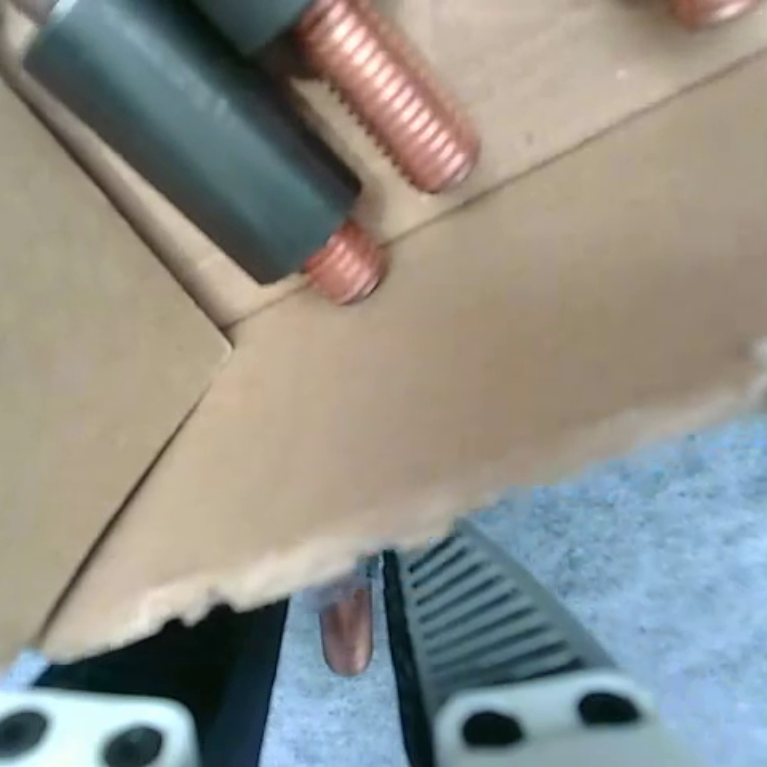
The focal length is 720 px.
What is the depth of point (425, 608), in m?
0.096
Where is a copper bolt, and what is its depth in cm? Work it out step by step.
Location: (344, 625)
Edges: (320, 624), (373, 622)
Span in the image = √((373 − 320)² + (624 − 622)²) = 53 px
Physical span ≈ 1.1 cm
Depth = focal length × physical span ÷ span in the image = 720 × 1.1 ÷ 53 = 14.9 cm
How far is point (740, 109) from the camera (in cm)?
8.3
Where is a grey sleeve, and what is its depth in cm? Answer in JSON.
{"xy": [195, 138], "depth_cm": 8.3}
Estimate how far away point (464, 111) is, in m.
0.093
